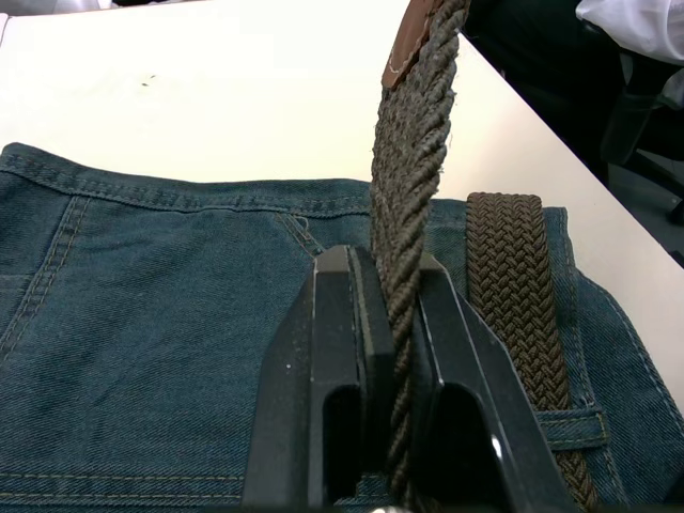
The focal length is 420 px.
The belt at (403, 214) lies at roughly 7 centimeters from the camera.
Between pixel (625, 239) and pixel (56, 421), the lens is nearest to pixel (56, 421).
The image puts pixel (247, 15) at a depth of 42 centimeters.
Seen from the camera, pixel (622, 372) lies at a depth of 17 centimeters.
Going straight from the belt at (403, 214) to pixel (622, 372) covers 15 centimeters.
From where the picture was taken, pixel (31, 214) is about 22 centimeters away.
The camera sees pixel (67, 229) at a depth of 22 centimeters.
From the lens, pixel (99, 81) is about 34 centimeters away.
